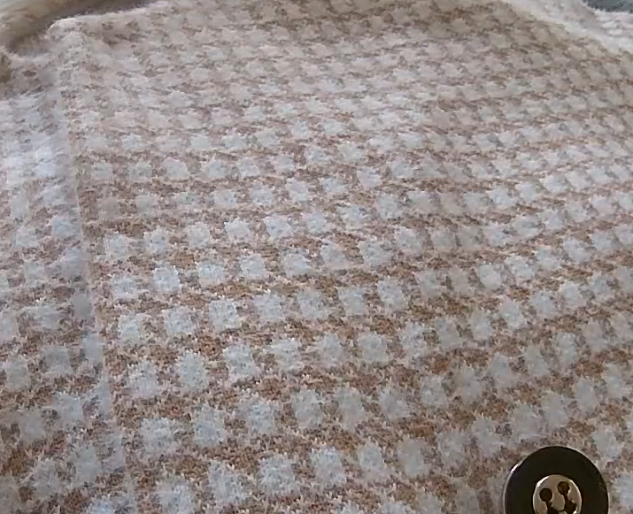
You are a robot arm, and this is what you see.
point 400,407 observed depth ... 6.0 inches.
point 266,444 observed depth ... 5.4 inches.
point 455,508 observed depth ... 5.5 inches.
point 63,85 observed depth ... 8.2 inches.
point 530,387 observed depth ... 6.4 inches.
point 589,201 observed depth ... 8.4 inches.
